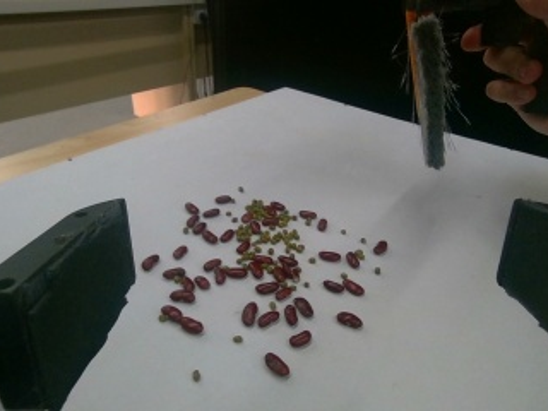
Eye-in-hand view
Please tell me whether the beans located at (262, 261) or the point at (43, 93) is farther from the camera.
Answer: point at (43, 93)
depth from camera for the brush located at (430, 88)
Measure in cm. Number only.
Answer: 27.8
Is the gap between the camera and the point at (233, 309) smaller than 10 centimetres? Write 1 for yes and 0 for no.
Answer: 0
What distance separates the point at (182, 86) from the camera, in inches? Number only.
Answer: 70.7
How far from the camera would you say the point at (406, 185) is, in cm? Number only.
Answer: 40.0
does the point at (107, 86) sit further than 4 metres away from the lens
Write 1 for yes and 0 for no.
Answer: 0
